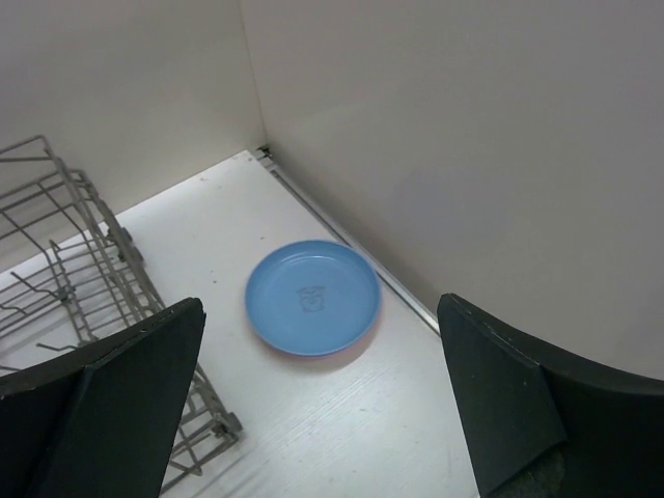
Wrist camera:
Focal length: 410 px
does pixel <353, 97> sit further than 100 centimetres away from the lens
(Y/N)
N
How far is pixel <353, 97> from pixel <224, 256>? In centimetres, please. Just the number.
32.2
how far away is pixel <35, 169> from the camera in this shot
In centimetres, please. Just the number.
60.3
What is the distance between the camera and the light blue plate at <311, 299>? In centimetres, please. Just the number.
60.6
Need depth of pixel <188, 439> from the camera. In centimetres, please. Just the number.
50.5
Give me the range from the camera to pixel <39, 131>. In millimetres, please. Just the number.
576
